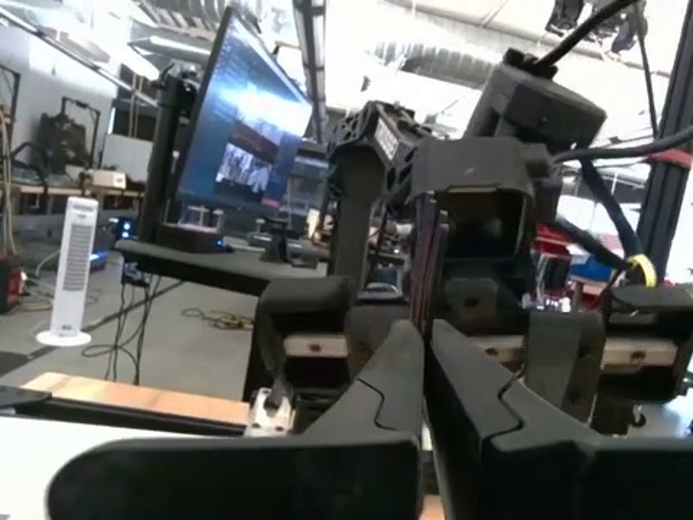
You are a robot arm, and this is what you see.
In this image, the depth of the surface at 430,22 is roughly 3.9 m.
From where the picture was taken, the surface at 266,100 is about 1.3 m away.
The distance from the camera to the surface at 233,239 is 1.3 m.
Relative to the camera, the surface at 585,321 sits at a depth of 0.2 m.
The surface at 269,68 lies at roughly 1.2 m from the camera.
